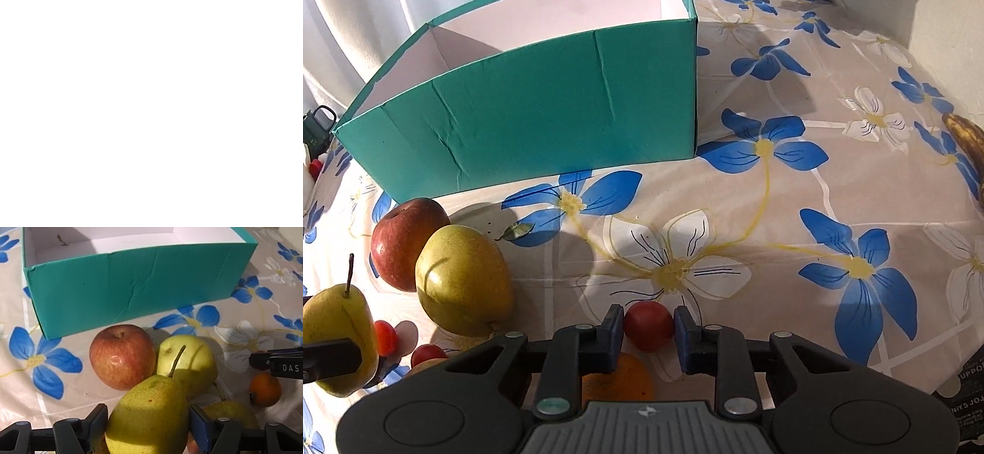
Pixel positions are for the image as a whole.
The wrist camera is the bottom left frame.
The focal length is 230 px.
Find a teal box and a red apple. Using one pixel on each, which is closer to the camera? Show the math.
Teal box: at (134, 289), depth ≈ 24.4 cm
Red apple: at (122, 356), depth ≈ 19.7 cm
Compare the depths: 19.7 < 24.4
Closer to the camera: red apple
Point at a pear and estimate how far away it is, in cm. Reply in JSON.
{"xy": [147, 424], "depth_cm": 12.0}
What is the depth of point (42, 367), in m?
0.239
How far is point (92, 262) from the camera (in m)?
0.189
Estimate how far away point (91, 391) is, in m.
0.234
